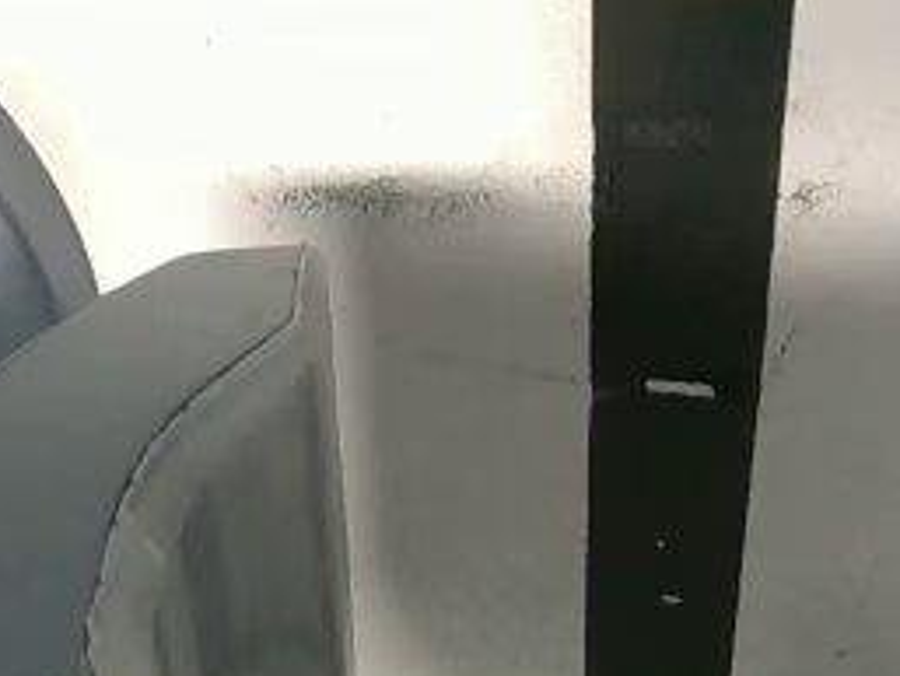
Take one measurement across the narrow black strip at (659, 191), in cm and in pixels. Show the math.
Physical size: about 1.9 cm
Edge pixels: (597, 186), (774, 201)
Size in the image = sqrt((774 - 597)^2 + (201 - 186)^2) = 178 px
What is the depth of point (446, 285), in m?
0.17
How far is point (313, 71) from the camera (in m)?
0.15
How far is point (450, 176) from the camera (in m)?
0.16
